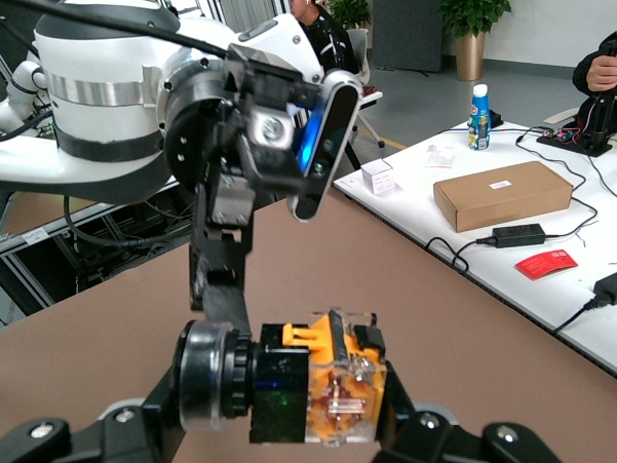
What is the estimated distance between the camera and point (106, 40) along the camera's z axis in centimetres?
27.7

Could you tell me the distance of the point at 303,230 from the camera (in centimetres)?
119.8

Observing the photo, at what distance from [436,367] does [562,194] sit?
599 millimetres

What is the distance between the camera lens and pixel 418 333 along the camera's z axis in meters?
0.796

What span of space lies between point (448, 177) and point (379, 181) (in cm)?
22.4

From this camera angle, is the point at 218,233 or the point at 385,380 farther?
the point at 218,233

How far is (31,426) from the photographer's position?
4.18 inches

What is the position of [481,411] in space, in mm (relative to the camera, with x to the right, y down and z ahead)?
(282, 293, 637)

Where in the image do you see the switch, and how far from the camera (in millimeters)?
(321, 380), 126 millimeters

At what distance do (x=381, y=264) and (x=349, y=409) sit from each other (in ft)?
2.901

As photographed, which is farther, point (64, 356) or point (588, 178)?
point (588, 178)

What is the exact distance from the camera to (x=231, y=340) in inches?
5.37

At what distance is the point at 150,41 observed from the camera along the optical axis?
0.947 feet

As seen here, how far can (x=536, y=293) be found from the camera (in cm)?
81.0

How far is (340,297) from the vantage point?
3.046 ft

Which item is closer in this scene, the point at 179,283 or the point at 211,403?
the point at 211,403

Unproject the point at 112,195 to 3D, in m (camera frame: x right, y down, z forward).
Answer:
(-0.170, -0.031, 0.345)

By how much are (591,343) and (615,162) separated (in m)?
0.710
